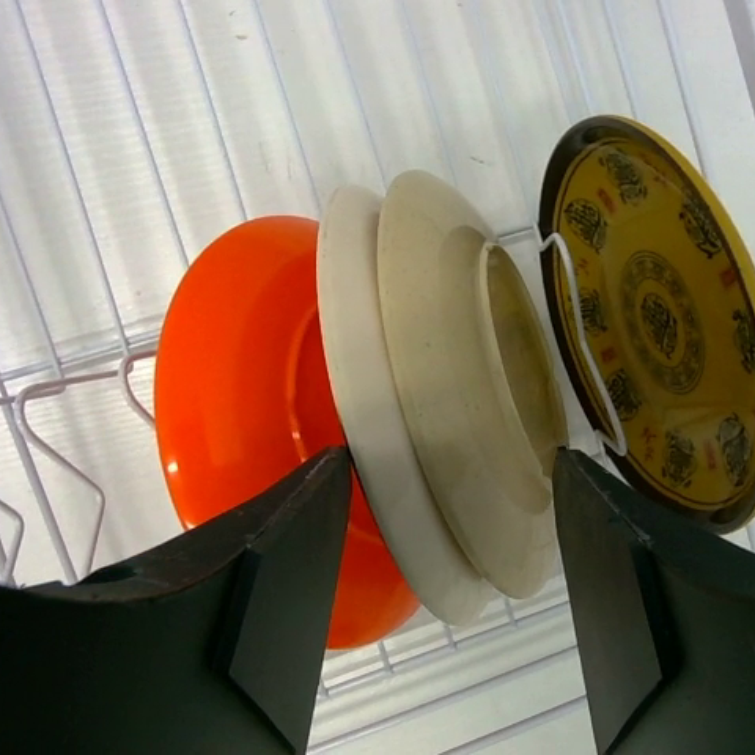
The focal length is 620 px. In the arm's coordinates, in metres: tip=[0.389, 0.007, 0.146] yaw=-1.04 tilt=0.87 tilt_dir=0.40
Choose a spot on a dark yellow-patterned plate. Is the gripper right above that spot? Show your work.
Dark yellow-patterned plate: at (680, 337)
Spot straight below the gripper: (440, 453)
Error right in the image ≈ 0.088 m
Error up in the image ≈ 0.034 m
Image right, in the arm's axes = (cos(yaw), sin(yaw)) = (cos(-1.04), sin(-1.04)) = (0.506, -0.862)
Image up, in the arm's axes = (-sin(yaw), cos(yaw)) = (0.862, 0.506)
Move = error right · image right + error up · image up = 0.088 · (0.506, -0.862) + 0.034 · (0.862, 0.506) = (0.074, -0.059) m
Goal = tip + move = (0.389, 0.007) + (0.074, -0.059) = (0.463, -0.052) m
Length of the move = √(0.074² + (-0.059)²) = 0.095 m
Lined up (within 0.02 m)? 0.095 ≥ 0.02, so no
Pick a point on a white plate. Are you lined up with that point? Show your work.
White plate: at (494, 499)
Spot straight below the gripper: (440, 453)
Error right in the image ≈ 0.016 m
Error up in the image ≈ -0.014 m
Image right, in the arm's axes = (cos(yaw), sin(yaw)) = (cos(-1.04), sin(-1.04)) = (0.506, -0.862)
Image up, in the arm's axes = (-sin(yaw), cos(yaw)) = (0.862, 0.506)
Move = error right · image right + error up · image up = 0.016 · (0.506, -0.862) + (-0.014) · (0.862, 0.506) = (-0.004, -0.021) m
Goal = tip + move = (0.389, 0.007) + (-0.004, -0.021) = (0.385, -0.014) m
Length of the move = √((-0.004)² + (-0.021)²) = 0.021 m
Lined up (within 0.02 m)? 0.021 ≥ 0.02, so no
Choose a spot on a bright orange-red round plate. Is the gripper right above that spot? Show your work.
Bright orange-red round plate: at (243, 394)
Spot straight below the gripper: (440, 453)
Error right in the image ≈ -0.052 m
Error up in the image ≈ 0.016 m
Image right, in the arm's axes = (cos(yaw), sin(yaw)) = (cos(-1.04), sin(-1.04)) = (0.506, -0.862)
Image up, in the arm's axes = (-sin(yaw), cos(yaw)) = (0.862, 0.506)
Move = error right · image right + error up · image up = -0.052 · (0.506, -0.862) + 0.016 · (0.862, 0.506) = (-0.013, 0.053) m
Goal = tip + move = (0.389, 0.007) + (-0.013, 0.053) = (0.376, 0.060) m
Length of the move = √((-0.013)² + 0.053²) = 0.055 m
Lined up (within 0.02 m)? 0.055 ≥ 0.02, so no
